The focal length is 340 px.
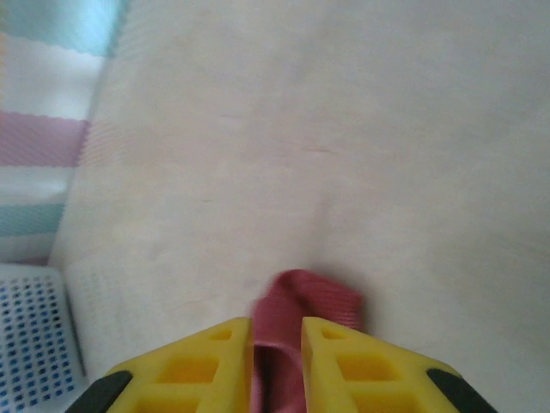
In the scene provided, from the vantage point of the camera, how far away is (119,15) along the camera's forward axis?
28.9cm

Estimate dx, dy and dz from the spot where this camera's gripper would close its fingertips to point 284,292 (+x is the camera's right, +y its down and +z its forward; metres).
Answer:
(0.004, 0.000, 0.047)

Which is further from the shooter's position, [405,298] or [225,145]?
[225,145]

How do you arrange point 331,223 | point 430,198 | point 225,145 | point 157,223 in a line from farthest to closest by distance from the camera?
point 157,223, point 225,145, point 331,223, point 430,198

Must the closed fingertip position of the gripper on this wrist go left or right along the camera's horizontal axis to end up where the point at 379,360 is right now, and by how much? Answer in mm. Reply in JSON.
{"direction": "right", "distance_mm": 21}

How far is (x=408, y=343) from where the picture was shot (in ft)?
0.411

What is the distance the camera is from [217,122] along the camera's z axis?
0.200 metres

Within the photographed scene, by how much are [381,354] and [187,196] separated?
0.606 ft

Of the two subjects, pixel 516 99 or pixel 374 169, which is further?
pixel 374 169

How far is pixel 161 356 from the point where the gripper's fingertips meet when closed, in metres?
0.034

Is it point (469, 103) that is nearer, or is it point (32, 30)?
point (469, 103)

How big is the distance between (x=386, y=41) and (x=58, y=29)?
0.291m

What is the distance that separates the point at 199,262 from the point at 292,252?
3.40 inches

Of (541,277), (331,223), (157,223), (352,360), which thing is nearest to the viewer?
(352,360)

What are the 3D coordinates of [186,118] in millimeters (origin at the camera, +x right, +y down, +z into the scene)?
(-56, -60, 225)

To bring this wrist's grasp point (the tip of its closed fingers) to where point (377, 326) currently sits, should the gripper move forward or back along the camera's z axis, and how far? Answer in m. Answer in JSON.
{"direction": "forward", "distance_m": 0.041}

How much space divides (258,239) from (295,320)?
61 millimetres

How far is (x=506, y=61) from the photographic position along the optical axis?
0.319 ft

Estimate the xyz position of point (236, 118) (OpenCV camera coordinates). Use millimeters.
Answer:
(-19, -50, 188)

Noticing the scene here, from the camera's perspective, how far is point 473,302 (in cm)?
10.8

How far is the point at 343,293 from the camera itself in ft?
0.446

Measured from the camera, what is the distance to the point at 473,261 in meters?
0.108

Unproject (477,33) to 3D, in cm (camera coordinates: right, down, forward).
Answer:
(6.3, -5.3, 10.2)

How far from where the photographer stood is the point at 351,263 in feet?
0.462

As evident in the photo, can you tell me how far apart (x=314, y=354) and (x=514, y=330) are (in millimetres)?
72

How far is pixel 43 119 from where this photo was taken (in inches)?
13.96

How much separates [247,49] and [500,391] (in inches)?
7.06
